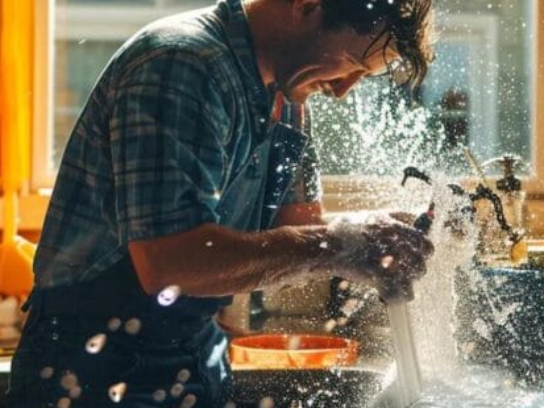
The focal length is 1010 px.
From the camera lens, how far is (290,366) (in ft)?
6.04

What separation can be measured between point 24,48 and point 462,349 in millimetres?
1447

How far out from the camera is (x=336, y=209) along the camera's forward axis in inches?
105

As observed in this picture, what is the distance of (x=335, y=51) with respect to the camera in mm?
1644

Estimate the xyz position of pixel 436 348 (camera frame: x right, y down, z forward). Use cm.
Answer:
(29, 25, 176)

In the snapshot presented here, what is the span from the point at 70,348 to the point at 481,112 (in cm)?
160

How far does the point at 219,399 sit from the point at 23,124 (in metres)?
1.18

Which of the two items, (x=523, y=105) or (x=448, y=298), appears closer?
(x=448, y=298)

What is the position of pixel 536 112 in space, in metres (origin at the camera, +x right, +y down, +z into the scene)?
(0.72, -0.25, 2.69)

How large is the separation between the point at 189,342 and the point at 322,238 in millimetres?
283

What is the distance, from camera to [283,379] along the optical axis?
71.1 inches

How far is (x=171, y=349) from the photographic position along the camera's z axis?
1.56 metres

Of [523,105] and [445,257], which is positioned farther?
[523,105]

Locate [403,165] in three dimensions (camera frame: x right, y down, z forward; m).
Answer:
(0.35, -0.10, 2.66)

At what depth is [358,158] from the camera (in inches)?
107

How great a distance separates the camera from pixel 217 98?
4.65 ft

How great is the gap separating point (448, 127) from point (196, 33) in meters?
1.31

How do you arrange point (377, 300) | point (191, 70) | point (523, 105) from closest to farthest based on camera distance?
1. point (191, 70)
2. point (377, 300)
3. point (523, 105)

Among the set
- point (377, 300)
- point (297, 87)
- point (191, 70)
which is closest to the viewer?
point (191, 70)

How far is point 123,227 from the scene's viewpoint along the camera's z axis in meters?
1.38

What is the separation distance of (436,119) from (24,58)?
3.45ft

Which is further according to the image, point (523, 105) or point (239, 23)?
point (523, 105)

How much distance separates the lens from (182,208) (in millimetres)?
1348
